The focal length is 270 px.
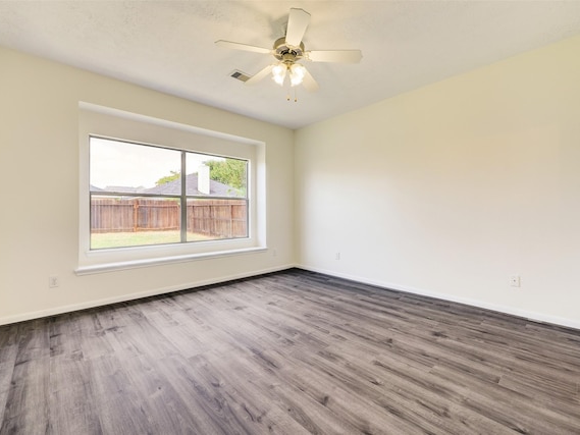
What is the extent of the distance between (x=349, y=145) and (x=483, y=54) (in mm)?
1998

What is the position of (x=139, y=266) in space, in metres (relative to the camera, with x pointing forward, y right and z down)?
(3.52, -1.96, 0.63)

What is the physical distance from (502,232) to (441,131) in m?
1.39

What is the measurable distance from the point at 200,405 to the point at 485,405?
167cm

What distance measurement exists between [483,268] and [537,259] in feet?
1.60

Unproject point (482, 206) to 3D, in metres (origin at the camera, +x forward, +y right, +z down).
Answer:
(3.02, 2.20, -0.13)

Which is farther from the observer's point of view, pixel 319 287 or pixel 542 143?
pixel 319 287

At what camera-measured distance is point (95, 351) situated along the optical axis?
2.21 m

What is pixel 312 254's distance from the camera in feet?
16.5

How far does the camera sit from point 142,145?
3817 mm

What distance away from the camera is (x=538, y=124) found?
8.73 feet

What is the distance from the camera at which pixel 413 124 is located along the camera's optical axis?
3.59 metres

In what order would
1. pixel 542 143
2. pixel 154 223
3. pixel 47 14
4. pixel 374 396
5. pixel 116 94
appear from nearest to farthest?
pixel 374 396 → pixel 47 14 → pixel 542 143 → pixel 116 94 → pixel 154 223

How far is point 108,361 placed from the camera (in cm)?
207

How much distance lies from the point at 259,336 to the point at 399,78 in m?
3.30

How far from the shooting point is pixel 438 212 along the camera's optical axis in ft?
11.1

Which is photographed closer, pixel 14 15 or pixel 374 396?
pixel 374 396

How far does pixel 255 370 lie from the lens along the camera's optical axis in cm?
194

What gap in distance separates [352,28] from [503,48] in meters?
1.61

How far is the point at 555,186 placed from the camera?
258cm

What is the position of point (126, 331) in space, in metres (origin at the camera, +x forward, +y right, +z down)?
(2.58, -1.55, 1.08)

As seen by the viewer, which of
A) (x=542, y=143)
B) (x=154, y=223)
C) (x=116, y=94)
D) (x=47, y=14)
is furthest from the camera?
(x=154, y=223)

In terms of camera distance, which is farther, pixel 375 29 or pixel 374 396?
pixel 375 29
